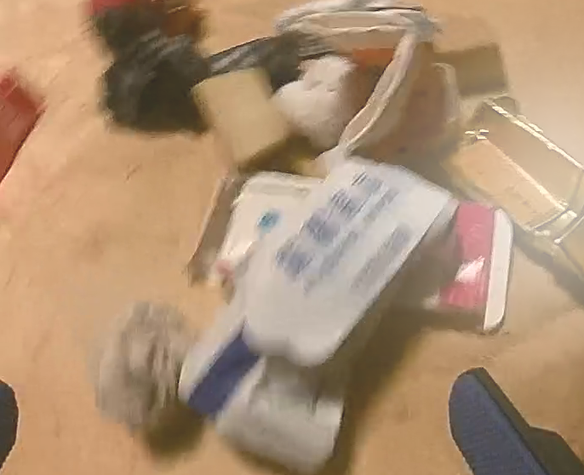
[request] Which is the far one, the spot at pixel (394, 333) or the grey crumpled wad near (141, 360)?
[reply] the spot at pixel (394, 333)
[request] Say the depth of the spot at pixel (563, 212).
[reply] around 0.184 m
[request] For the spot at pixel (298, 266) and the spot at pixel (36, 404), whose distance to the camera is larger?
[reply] the spot at pixel (36, 404)
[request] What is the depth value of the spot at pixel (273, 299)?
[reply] around 0.152 m
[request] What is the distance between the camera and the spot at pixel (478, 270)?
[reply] around 0.183 m
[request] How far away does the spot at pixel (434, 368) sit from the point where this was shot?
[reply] around 0.193 m
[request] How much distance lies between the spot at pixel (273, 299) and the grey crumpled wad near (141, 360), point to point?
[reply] around 0.057 m
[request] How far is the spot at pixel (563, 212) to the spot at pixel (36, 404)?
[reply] around 0.236 m
